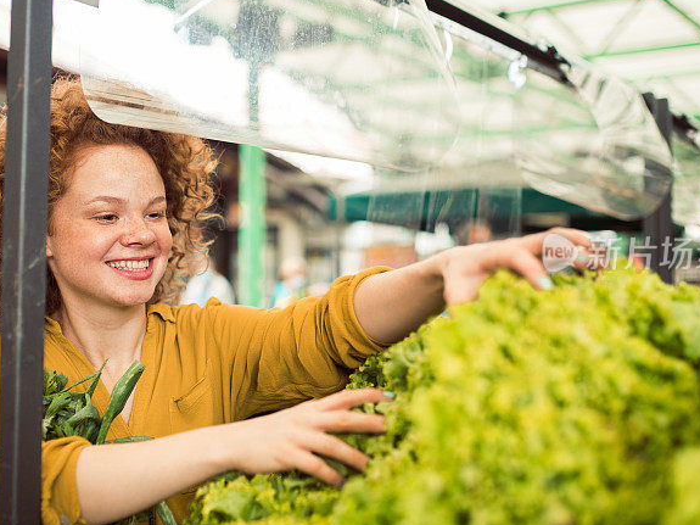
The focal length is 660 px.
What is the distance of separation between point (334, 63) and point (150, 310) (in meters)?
0.88

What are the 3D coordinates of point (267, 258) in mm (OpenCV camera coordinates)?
(-2138, -96, 16963)

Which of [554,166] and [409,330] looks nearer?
[409,330]

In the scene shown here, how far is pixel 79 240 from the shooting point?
1617 millimetres

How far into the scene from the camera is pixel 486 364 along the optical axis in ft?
2.52

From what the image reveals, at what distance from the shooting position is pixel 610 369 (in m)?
0.80

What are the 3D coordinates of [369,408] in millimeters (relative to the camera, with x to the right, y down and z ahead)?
(36, 272, 1240)

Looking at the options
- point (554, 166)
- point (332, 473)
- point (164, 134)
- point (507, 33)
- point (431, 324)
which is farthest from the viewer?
point (554, 166)

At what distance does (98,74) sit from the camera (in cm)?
133

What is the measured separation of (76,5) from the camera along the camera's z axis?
1323 mm

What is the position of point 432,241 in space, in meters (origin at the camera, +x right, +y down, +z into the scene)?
(0.42, -0.10, 3.35)

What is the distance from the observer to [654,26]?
9.23 meters

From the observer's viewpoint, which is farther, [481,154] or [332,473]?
[481,154]

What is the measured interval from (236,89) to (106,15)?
309mm

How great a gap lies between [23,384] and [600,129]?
9.91 feet

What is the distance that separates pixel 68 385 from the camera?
4.95 ft

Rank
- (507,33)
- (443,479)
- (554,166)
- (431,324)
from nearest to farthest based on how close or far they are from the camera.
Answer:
(443,479)
(431,324)
(507,33)
(554,166)

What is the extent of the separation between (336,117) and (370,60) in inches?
7.6

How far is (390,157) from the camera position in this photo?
1.82 metres

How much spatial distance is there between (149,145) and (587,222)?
724 cm

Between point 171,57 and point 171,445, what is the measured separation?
814mm

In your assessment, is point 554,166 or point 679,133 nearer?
point 554,166

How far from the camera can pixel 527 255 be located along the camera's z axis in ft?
3.79
